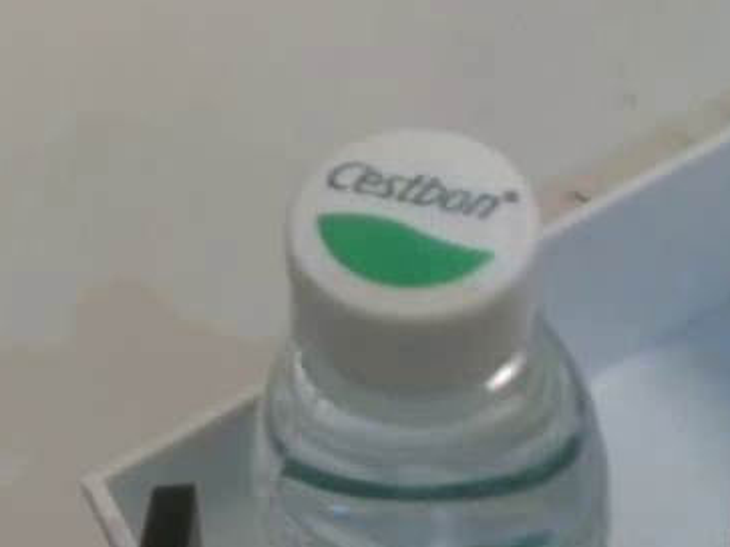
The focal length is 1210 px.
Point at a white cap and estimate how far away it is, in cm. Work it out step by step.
Location: (413, 224)
Endpoints: (413, 129), (413, 393)
Size in pixels = 393 - 129 = 264 px
Real size ~ 3.4 cm
Distance = focal length * real size / size in pixels = 1210 * 3.4 / 264 = 15.6 cm
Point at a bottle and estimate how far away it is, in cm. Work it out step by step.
Location: (431, 469)
Endpoints: (258, 421), (596, 421)
Size in pixels = 596 - 258 = 338 px
Real size ~ 5.2 cm
Distance = focal length * real size / size in pixels = 1210 * 5.2 / 338 = 18.6 cm
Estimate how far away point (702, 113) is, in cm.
40.4
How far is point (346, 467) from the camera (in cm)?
17.3
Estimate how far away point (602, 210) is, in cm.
28.8
